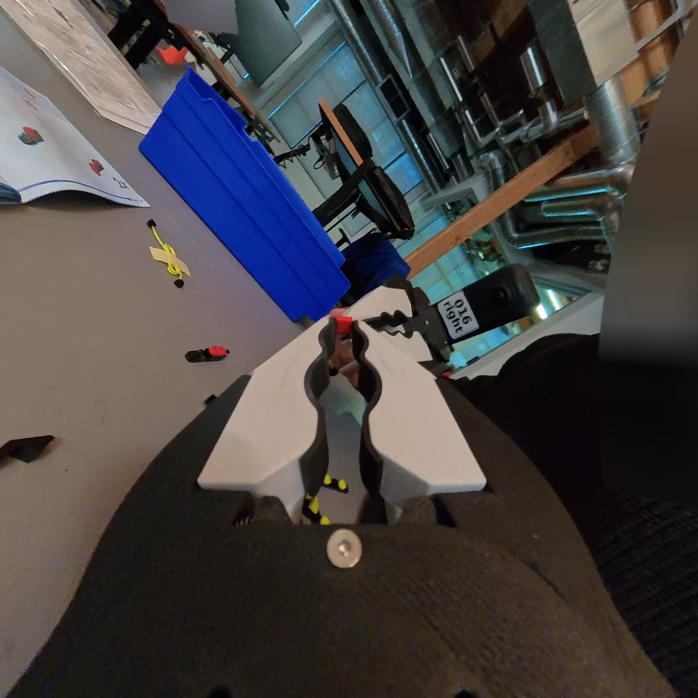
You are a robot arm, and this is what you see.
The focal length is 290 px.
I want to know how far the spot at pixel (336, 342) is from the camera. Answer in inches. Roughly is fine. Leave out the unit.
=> 11
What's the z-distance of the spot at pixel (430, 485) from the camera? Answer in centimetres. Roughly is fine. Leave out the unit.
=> 6
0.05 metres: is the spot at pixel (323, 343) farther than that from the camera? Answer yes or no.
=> Yes.
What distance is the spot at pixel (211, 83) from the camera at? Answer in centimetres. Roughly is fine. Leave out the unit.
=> 388
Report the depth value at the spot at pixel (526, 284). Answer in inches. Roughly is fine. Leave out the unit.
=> 9
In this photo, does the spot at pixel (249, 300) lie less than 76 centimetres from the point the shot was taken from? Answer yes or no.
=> Yes.
